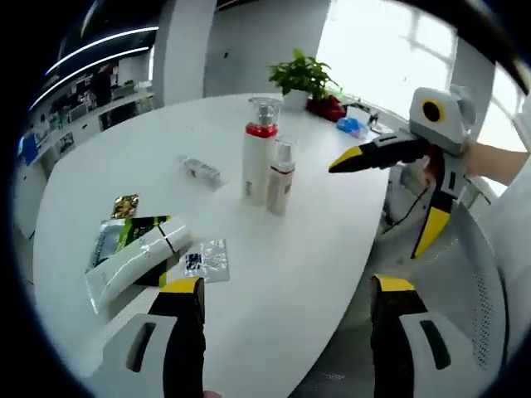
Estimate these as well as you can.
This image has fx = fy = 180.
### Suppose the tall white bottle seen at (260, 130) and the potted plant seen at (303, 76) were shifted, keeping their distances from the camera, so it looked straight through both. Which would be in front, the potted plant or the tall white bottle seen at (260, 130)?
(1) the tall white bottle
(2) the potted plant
1

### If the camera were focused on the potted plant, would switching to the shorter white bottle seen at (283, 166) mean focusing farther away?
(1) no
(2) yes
1

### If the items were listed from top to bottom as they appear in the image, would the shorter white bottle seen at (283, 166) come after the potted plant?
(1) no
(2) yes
2

